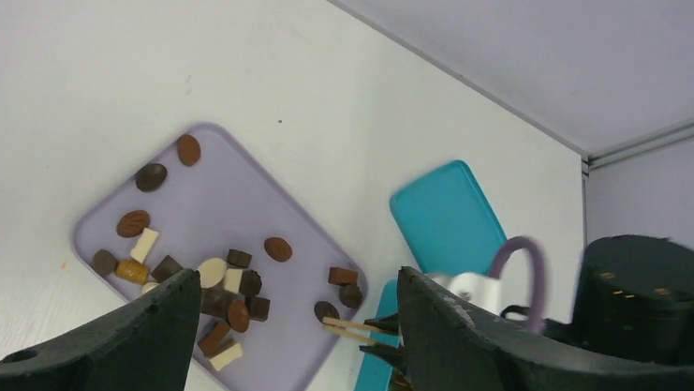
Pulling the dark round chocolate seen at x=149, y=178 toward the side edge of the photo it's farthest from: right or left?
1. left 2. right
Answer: 2.
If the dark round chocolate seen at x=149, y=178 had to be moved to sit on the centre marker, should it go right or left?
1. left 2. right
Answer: 2.
